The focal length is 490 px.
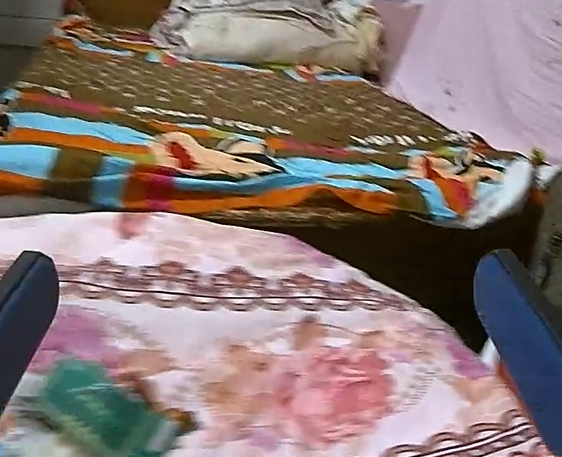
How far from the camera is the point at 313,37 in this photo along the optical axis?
2.063 metres

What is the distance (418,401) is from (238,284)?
0.486 feet

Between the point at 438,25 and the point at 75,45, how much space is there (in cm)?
144.0

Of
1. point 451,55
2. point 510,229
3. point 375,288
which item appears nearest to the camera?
point 375,288

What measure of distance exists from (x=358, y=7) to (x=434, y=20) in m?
0.650

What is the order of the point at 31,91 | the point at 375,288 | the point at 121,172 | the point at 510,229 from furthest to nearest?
the point at 31,91 → the point at 510,229 → the point at 121,172 → the point at 375,288

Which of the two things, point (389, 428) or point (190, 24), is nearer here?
point (389, 428)

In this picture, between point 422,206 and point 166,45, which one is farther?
point 166,45

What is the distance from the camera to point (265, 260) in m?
0.378

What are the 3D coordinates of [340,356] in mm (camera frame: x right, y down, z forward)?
(38, 83, 307)

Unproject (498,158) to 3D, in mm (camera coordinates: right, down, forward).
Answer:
(554, -156, 1147)

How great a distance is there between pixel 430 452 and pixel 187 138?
888 mm

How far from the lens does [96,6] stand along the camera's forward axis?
2.151 m

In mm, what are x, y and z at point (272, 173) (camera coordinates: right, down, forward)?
(-15, -103, 901)

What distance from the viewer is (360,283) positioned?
39.4 cm

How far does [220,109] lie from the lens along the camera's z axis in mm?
1284

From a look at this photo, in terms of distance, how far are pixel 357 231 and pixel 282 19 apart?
5.014 ft

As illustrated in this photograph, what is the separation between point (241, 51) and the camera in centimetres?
193.6

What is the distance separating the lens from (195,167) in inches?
32.92

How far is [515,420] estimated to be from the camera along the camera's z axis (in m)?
0.246

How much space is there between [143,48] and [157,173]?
4.786 feet

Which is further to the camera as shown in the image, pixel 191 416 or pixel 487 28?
pixel 487 28

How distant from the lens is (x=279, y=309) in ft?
1.091
